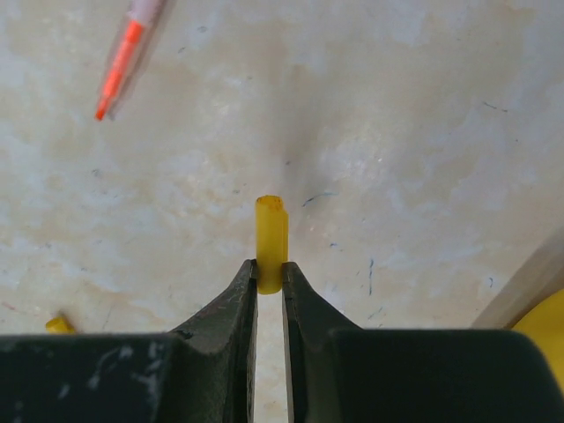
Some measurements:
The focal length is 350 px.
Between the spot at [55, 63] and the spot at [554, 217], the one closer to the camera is the spot at [55, 63].
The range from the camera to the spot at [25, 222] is 7.1 inches.
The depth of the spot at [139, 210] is 6.9 inches.
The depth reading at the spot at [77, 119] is 6.1 inches.
